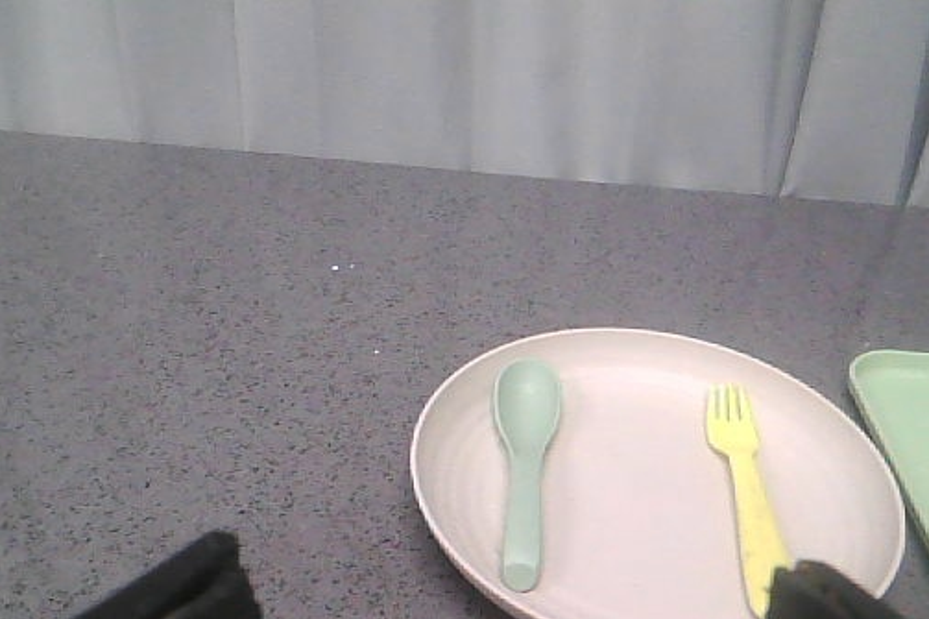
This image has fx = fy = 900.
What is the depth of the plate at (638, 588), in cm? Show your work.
Physical size ≈ 21.7 cm
Edge pixels: (414, 439), (898, 560)
Size in the image = √((898 − 414)² + (560 − 439)²) = 499 px
Distance from the camera = focal length × physical size / size in the image = 900 × 21.7 / 499 = 39.1 cm
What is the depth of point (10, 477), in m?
0.421
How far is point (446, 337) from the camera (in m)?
0.549
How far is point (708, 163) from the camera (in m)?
0.755
